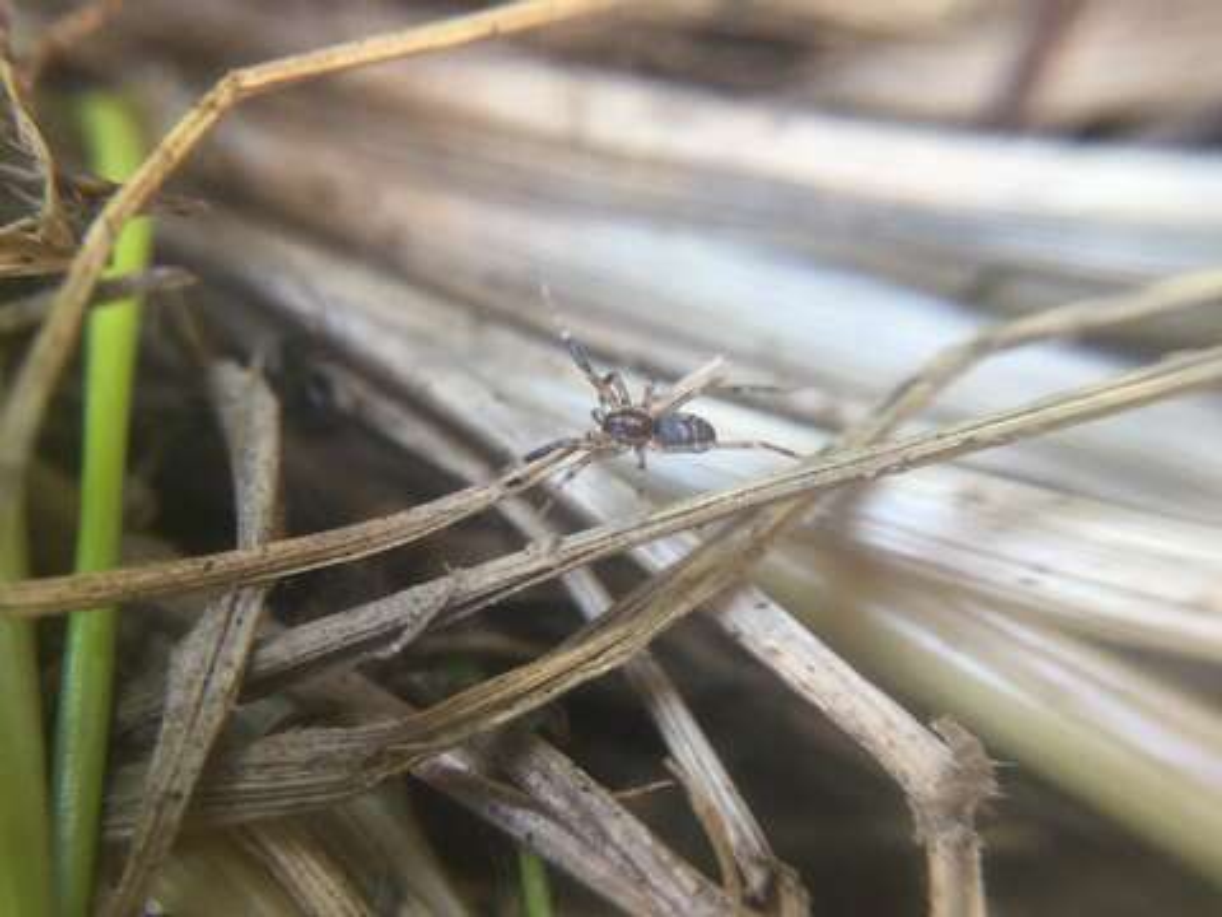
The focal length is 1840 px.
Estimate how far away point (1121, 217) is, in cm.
5.9
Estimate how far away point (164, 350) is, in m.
0.055
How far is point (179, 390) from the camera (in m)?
0.054
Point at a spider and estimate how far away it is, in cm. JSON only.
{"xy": [645, 416], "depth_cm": 5.2}
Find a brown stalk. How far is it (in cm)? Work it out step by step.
Position in the image: (594, 607)
Edges: (319, 362), (803, 897)
Size in pixels = √((803 - 319)² + (897 - 362)²) = 721 px
Actual size ≈ 1.8 cm
Distance from the camera = focal length · actual size / size in pixels = 1840 · 1.8 / 721 = 4.6 cm
